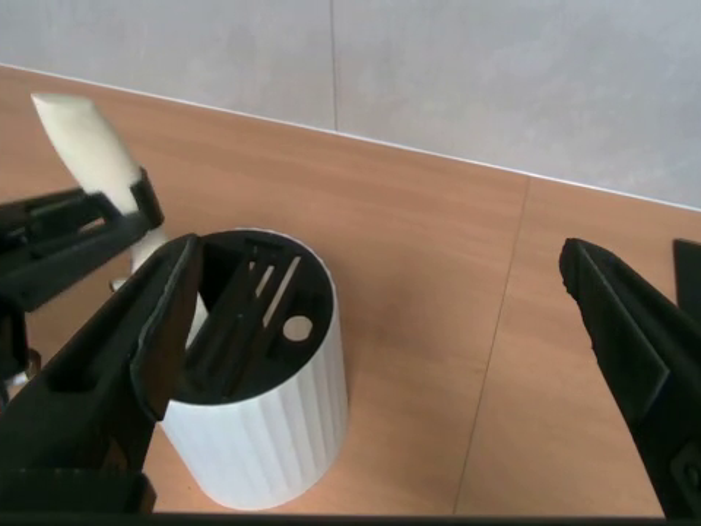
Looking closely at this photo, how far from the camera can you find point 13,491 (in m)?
0.060

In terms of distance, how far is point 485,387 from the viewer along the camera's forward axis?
0.506 m

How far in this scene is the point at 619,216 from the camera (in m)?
0.642

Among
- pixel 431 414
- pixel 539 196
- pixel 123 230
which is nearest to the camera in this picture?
pixel 123 230

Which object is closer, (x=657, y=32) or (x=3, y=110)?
(x=657, y=32)

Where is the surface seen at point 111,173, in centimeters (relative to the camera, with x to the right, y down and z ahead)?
(-13.2, -4.9, 26.1)

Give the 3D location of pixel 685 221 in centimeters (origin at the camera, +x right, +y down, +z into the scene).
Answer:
(44.6, -5.6, 63.2)

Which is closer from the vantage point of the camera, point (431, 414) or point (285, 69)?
point (431, 414)

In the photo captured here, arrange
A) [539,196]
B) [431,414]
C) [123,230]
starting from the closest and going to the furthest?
[123,230] → [431,414] → [539,196]

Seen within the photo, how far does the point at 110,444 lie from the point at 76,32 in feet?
3.432

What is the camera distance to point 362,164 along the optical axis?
0.751m

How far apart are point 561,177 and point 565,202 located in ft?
0.166

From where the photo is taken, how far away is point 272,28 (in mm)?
714

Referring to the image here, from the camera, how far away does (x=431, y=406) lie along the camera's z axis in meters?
0.494

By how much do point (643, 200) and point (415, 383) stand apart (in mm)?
420

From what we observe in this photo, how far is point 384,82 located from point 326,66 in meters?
0.096

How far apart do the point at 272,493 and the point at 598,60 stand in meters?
0.589

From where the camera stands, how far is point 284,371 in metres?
0.301

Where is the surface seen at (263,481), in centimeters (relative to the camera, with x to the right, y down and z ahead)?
(-6.9, 17.2, 37.3)

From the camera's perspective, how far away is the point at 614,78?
0.572 m

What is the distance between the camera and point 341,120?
30.76 inches

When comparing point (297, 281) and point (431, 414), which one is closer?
point (297, 281)

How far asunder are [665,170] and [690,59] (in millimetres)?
147
